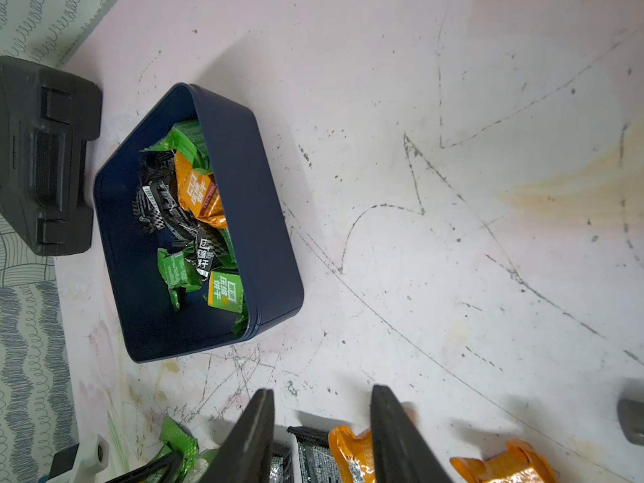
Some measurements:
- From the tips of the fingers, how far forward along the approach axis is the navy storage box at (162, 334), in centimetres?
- 16.8 cm from the fingertips.
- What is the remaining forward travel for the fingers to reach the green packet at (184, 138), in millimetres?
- Roughly 165 mm ahead of the tips.
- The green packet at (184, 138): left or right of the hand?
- Left, no doubt.
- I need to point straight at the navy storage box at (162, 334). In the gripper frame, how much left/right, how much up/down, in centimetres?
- Shift 17.1 cm to the left and 13.1 cm down.
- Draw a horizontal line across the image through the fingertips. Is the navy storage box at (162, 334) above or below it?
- The navy storage box at (162, 334) appears above the fingertips in the image.
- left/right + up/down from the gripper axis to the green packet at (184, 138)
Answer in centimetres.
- The alignment correction needed for the green packet at (184, 138) in the gripper's own frame is 10.5 cm to the left and 5.8 cm up.
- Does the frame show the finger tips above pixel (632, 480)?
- Yes.
